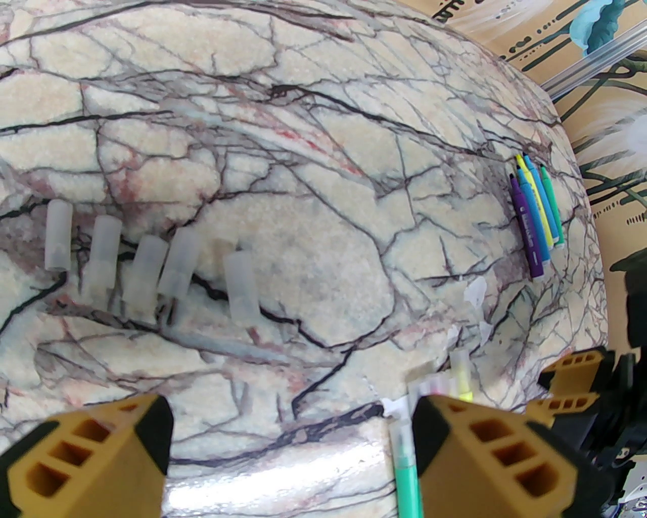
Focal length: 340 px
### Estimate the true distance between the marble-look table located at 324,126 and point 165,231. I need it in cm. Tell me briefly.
13 centimetres or so.

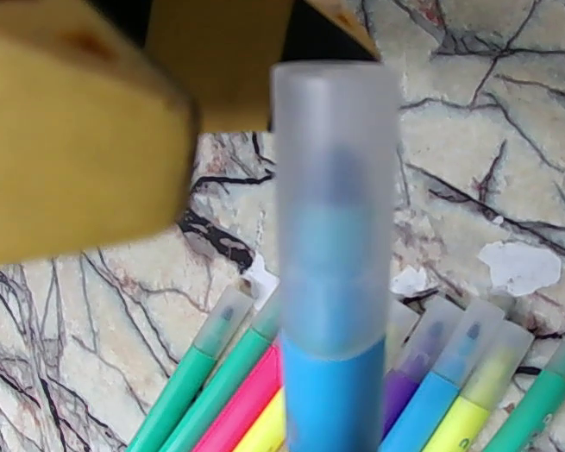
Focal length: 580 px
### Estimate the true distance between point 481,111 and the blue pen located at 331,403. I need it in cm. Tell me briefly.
22 centimetres or so.

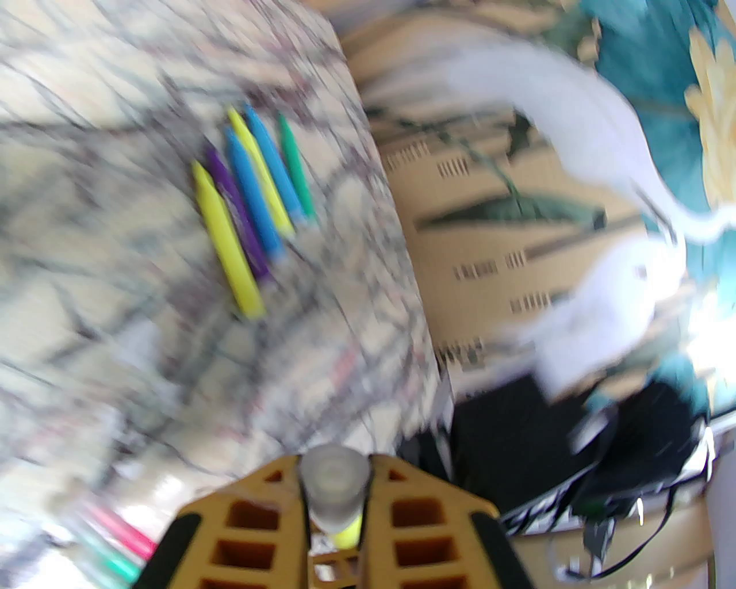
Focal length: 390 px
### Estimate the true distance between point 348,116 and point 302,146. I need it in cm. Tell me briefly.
18 centimetres or so.

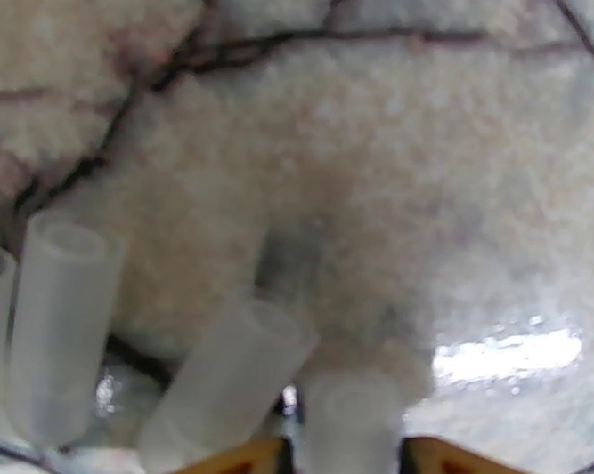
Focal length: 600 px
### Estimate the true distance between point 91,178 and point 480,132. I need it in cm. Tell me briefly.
6 centimetres or so.

